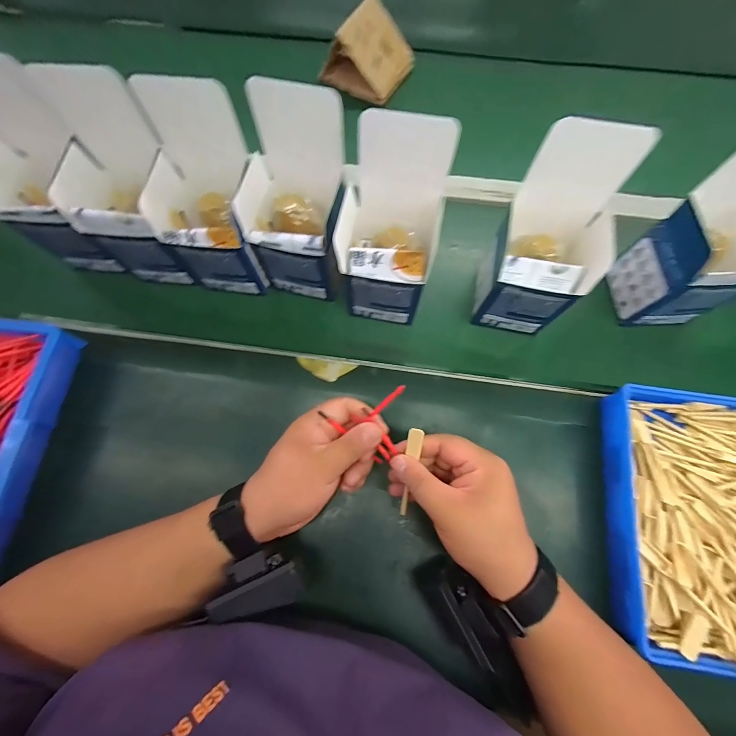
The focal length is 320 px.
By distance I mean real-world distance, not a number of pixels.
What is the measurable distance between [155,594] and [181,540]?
0.037 meters

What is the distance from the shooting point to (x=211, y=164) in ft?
1.200

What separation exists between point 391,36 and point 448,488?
631 millimetres

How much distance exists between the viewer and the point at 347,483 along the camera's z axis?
0.282 m

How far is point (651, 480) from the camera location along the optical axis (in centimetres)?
31.6

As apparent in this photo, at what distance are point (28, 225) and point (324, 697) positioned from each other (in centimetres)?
50.5

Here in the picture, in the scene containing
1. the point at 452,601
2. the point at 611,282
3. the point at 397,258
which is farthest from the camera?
the point at 611,282

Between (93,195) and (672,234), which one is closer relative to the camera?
(672,234)

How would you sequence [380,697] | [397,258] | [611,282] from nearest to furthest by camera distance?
[380,697], [397,258], [611,282]

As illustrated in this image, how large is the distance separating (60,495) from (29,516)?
30 millimetres

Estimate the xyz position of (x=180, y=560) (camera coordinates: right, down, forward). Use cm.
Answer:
(-14.9, 15.3, 25.8)

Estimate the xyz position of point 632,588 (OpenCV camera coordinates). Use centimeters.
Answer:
(23.0, 19.2, 28.1)

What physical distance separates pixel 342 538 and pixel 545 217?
0.387 metres

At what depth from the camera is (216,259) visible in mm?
351

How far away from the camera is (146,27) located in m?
0.547

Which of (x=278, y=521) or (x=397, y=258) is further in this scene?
(x=397, y=258)

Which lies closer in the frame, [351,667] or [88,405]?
[351,667]

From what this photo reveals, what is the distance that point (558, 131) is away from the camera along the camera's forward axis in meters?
0.256

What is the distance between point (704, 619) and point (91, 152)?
2.362 ft

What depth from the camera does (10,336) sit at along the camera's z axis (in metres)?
0.352

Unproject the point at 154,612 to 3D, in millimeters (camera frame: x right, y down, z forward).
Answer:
(-156, 179, 237)

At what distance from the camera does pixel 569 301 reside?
31.5 centimetres

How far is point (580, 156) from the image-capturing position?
0.887 ft
